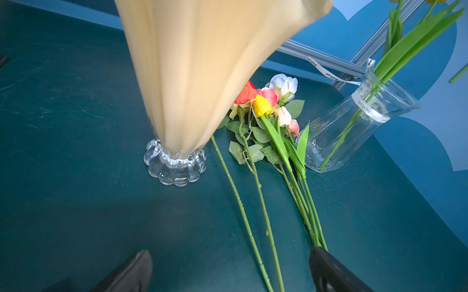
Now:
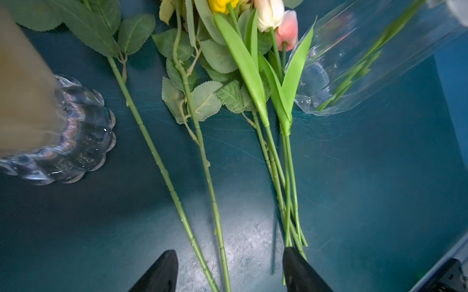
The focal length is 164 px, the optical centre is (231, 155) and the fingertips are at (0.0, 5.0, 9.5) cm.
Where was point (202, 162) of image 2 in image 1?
[256, 184]
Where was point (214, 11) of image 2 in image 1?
[258, 115]
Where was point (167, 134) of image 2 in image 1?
[231, 170]
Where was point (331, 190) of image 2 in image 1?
[343, 225]
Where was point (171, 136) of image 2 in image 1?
[234, 171]
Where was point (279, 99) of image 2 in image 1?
[296, 156]
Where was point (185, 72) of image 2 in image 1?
[245, 138]
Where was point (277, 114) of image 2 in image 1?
[295, 166]
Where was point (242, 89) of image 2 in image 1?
[273, 151]
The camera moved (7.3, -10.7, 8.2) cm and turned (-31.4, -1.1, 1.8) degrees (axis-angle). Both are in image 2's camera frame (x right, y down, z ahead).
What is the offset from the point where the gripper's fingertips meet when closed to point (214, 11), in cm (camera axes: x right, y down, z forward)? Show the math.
Match in image 1: (258, 115)
Lens distortion: small
With the camera's turn undone = (258, 115) rotated by (31.4, 1.1, -1.8) degrees = (269, -12)
Shift in x = 269 - 214 = 55 px
Pixels from centre = 269 - 231 = 38 px
Depth = (focal length * move right - pixels from centre * move ahead) / shift = (164 * 7.3 - 38 * 8.2) / 55 = (1197.2 - 311.6) / 55 = 885.6 / 55 = 16.1 cm
Right of the camera ~ -1.6 cm
Down from the camera ~ -13.3 cm
From the fingertips = (right, down, depth) - fingertips = (-1.6, -13.3, 16.1) - (0.0, 5.0, 9.5) = (-1.6, -18.3, 6.6) cm
Between the fingers? no
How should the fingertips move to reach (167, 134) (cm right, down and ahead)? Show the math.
Match in image 1: (231, 170)
Lens distortion: small
With the camera's turn undone = (231, 170) rotated by (31.4, 1.1, -1.8) degrees = (233, 74)
Shift in x = 233 - 167 = 66 px
Pixels from centre = 233 - 231 = 2 px
Depth = (focal length * move right - pixels from centre * move ahead) / shift = (164 * 7.3 - 2 * 8.2) / 66 = (1197.2 - 16.4) / 66 = 1180.8 / 66 = 17.9 cm
Right of the camera ~ -7.0 cm
Down from the camera ~ -2.1 cm
From the fingertips = (right, down, depth) - fingertips = (-7.0, -2.1, 17.9) - (0.0, 5.0, 9.5) = (-7.0, -7.1, 8.4) cm
Between the fingers? no
